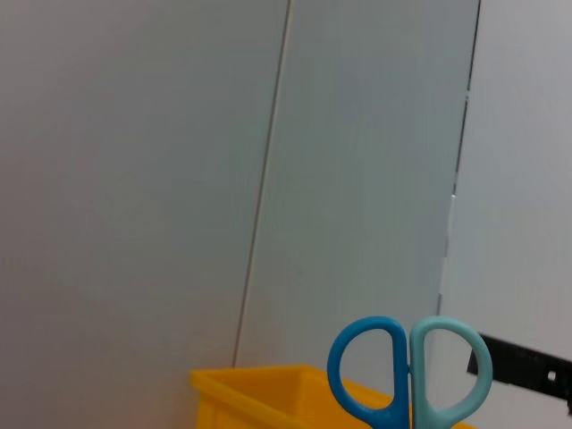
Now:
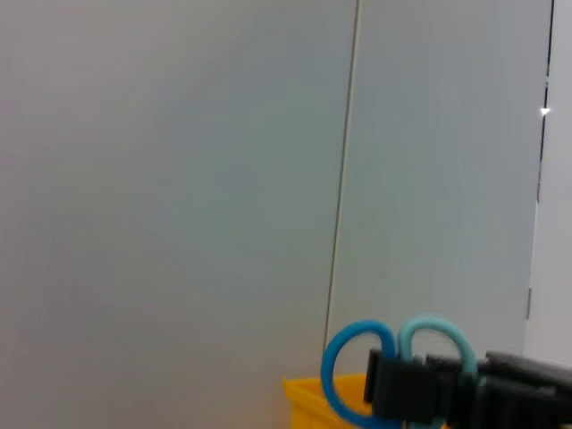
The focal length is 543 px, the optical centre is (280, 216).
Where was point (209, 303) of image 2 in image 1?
[120, 288]
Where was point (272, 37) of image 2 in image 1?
[203, 28]
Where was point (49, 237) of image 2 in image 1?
out of view
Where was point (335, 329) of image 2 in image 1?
[250, 322]
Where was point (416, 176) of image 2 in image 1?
[339, 179]
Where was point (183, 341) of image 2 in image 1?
[90, 326]
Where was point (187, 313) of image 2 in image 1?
[96, 297]
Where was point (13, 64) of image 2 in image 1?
out of view
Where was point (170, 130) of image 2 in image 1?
[90, 109]
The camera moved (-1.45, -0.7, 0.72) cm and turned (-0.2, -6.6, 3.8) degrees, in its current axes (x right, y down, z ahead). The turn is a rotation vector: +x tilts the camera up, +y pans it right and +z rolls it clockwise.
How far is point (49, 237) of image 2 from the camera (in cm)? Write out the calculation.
Same point in image 1: out of view, so can't triangulate
Depth by eye ≈ 34.5 cm
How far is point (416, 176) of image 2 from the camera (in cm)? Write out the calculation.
Same point in image 1: (339, 179)
Lens distortion: small
Without the rotation = (339, 179) rotated by (0.2, 6.6, -3.8) degrees = (401, 170)
Parallax in x = 401 − 416 = -15 px
Pixels from centre = 401 − 280 = 121 px
Depth = (focal length × move right − pixels from centre × move ahead) ÷ parallax = (543 × (-1.45) − 121 × 0.72) ÷ (-15) = (-787.35 − 87.12) ÷ (-15) = -874.47 ÷ (-15) = 58.3 cm
